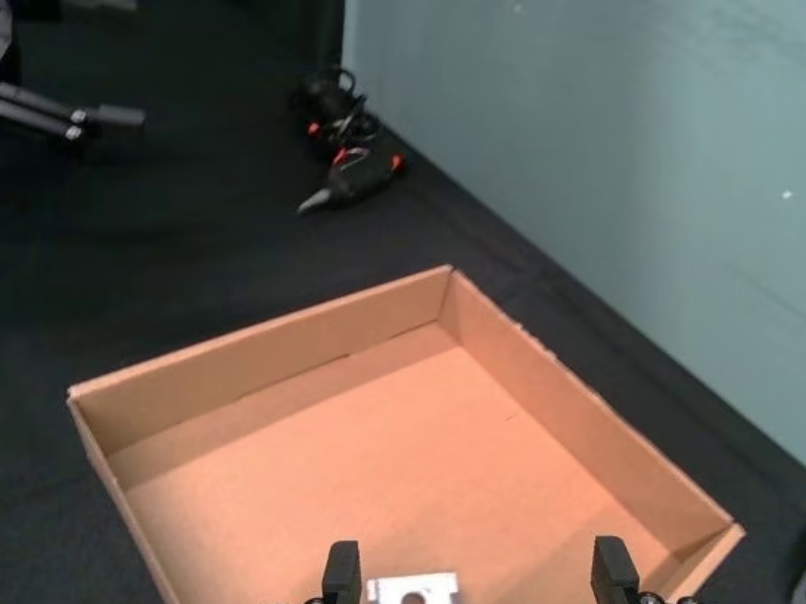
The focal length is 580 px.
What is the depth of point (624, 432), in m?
0.28
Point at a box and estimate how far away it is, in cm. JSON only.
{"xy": [304, 444], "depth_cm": 27.5}
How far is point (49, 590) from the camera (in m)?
0.21
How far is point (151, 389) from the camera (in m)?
0.24
